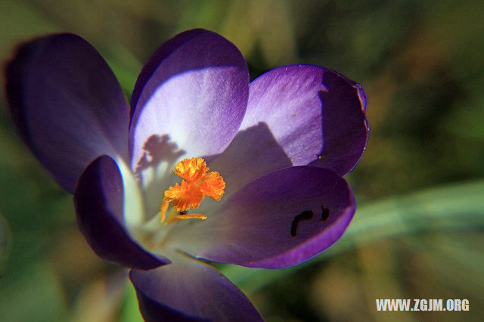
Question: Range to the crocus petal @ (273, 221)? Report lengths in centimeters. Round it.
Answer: Approximately 12 cm

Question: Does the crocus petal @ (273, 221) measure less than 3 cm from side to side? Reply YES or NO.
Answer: YES

